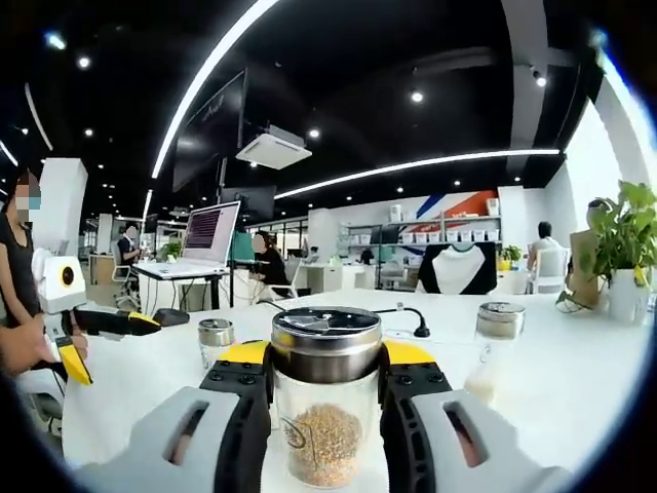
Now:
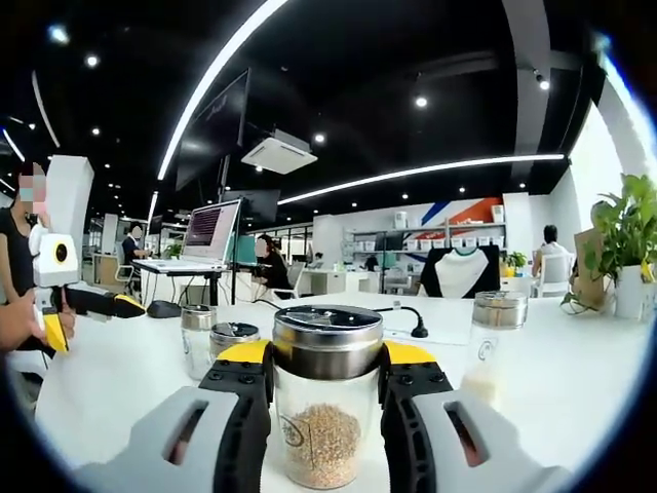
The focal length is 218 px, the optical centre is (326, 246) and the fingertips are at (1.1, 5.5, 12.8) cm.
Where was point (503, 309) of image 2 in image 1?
[503, 323]
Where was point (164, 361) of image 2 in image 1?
[170, 366]
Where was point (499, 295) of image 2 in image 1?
[500, 308]
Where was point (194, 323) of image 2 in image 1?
[211, 339]
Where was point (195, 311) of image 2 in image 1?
[212, 329]
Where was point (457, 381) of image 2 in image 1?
[459, 380]
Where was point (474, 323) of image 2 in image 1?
[477, 332]
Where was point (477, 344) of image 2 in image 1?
[479, 348]
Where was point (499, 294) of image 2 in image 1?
[499, 306]
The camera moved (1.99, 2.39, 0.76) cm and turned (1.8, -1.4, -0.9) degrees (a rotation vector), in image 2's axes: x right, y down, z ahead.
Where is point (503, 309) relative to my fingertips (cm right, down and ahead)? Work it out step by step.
In image 1: (503, 323)
Lens distortion: too large to triangulate
Depth ≈ 11.9 cm
Right of the camera ≈ 13.4 cm
Down from the camera ≈ 4.8 cm
From the fingertips = (right, down, depth) - fingertips = (13.4, 4.8, 11.9) - (1.1, 5.5, 12.8) = (12.3, -0.7, -0.9) cm
Between the fingers? no
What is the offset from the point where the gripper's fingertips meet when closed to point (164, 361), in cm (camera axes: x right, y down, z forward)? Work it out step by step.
In image 1: (170, 366)
Lens distortion: too large to triangulate
Depth ≈ 20.3 cm
Right of the camera ≈ -22.1 cm
Down from the camera ≈ 15.6 cm
From the fingertips = (right, down, depth) - fingertips = (-22.1, 15.6, 20.3) - (1.1, 5.5, 12.8) = (-23.2, 10.1, 7.5) cm
Between the fingers? no
